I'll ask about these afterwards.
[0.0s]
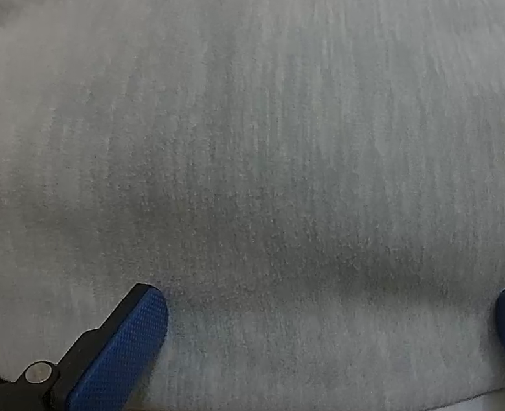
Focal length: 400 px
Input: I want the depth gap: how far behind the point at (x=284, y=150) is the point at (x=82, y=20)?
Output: Roughly 35 millimetres
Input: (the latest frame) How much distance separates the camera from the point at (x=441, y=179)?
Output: Roughly 89 millimetres
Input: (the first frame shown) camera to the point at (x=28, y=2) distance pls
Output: Roughly 151 millimetres
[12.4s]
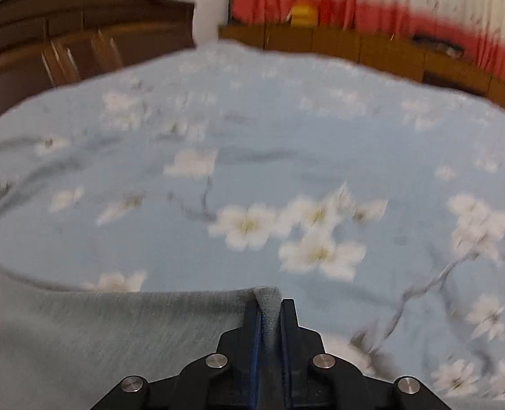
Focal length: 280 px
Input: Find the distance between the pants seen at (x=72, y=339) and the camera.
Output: Roughly 123 millimetres
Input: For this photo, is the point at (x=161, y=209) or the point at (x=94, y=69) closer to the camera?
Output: The point at (x=161, y=209)
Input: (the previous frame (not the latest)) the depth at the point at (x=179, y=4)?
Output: Roughly 126 millimetres
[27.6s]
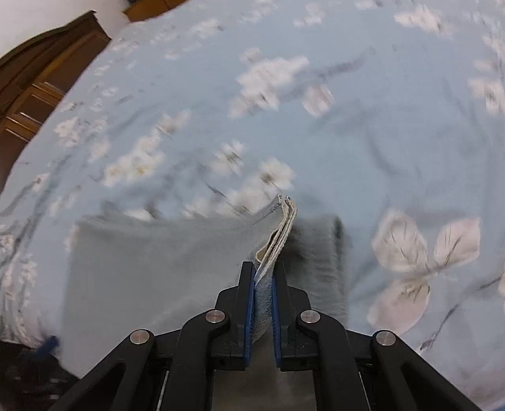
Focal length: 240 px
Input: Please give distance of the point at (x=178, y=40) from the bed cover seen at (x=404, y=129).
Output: Roughly 735 millimetres
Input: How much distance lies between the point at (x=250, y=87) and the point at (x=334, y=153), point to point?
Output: Roughly 181 millimetres
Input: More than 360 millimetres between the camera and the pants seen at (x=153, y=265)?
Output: No
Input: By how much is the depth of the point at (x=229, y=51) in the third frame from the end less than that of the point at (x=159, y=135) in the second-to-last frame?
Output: 317 millimetres
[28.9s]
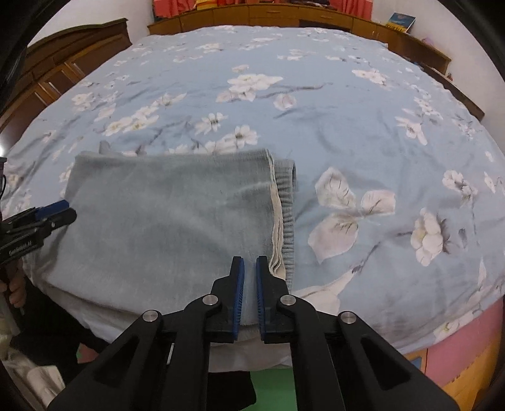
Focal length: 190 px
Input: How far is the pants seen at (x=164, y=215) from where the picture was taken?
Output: Roughly 153 millimetres
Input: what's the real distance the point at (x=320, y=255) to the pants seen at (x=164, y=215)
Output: Roughly 131 millimetres
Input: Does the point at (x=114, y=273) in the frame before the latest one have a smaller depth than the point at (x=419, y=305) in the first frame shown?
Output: No
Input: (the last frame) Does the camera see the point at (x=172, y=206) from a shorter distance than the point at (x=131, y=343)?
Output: No
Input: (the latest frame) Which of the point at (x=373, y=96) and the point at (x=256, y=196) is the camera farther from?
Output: The point at (x=373, y=96)
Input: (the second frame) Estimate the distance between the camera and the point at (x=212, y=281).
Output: Roughly 191 millimetres
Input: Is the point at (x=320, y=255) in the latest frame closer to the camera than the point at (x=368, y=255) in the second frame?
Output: Yes
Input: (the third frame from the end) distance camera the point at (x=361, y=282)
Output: Roughly 186 millimetres
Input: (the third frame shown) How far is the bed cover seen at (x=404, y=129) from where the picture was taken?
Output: Roughly 197 millimetres
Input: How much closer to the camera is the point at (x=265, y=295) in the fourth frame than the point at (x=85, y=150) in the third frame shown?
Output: 383 millimetres
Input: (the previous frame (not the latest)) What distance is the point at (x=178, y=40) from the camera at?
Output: Roughly 625 millimetres
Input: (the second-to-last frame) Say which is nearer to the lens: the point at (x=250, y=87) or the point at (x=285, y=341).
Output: The point at (x=285, y=341)
